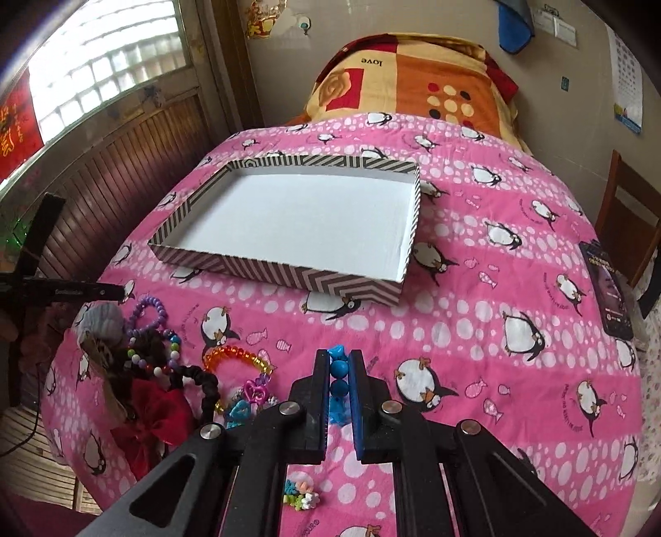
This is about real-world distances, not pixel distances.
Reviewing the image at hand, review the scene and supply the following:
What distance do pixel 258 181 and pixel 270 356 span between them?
0.315 m

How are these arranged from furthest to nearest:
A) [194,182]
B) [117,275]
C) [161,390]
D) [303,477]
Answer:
[194,182]
[117,275]
[161,390]
[303,477]

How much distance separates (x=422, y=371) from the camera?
0.186 metres

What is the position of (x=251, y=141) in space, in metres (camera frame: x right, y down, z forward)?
(-0.189, -0.351, 0.496)

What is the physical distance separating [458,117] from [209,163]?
553mm

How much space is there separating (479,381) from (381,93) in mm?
592

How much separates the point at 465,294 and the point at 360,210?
0.165 metres

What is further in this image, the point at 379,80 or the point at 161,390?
the point at 379,80

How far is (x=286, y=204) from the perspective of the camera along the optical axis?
0.336 meters

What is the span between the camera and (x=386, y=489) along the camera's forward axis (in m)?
0.135

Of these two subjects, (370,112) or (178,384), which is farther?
(370,112)

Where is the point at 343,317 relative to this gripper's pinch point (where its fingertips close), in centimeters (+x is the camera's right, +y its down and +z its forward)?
(0.9, -1.5, 9.4)

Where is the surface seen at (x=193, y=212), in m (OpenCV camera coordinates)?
(-0.219, -0.127, 0.344)

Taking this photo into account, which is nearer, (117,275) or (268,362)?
(268,362)

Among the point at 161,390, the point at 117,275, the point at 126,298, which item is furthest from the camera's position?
the point at 117,275

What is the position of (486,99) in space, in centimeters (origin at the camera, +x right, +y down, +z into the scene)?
(36.4, -45.9, 38.9)

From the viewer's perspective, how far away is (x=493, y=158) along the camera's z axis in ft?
1.147

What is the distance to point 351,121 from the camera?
17.40 inches

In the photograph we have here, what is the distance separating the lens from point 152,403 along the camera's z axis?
0.537 feet

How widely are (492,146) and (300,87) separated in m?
0.634

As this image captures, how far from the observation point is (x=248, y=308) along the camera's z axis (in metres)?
0.240

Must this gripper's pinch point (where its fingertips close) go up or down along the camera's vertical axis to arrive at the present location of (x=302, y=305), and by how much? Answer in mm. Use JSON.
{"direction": "up", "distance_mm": 25}

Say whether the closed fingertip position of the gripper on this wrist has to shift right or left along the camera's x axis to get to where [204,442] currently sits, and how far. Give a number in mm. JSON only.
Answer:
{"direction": "left", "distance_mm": 39}

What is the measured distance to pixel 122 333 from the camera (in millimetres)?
228

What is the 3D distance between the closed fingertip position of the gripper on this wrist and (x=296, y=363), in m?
0.081

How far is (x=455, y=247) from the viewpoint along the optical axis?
0.261 metres

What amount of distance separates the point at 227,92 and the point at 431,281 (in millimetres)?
850
